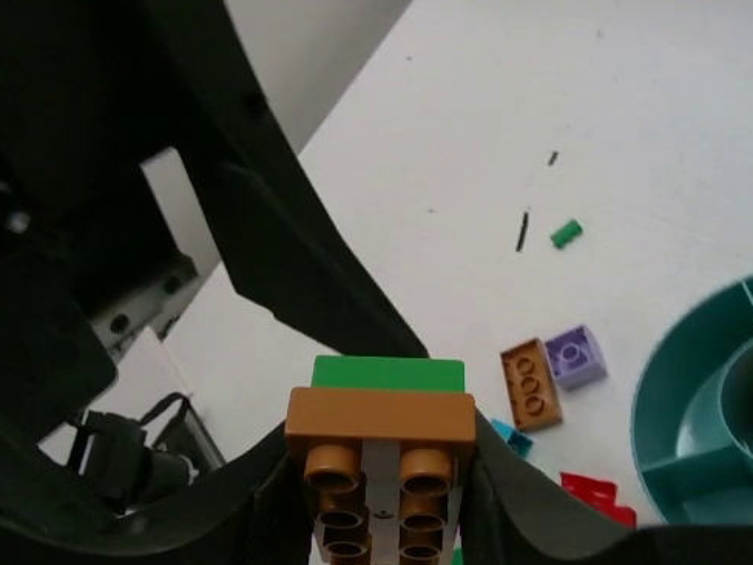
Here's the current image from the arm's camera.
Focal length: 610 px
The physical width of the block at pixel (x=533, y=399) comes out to 3.4 centimetres.
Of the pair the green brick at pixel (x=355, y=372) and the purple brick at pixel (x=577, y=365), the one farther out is the purple brick.
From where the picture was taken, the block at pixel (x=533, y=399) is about 42.6 centimetres away.
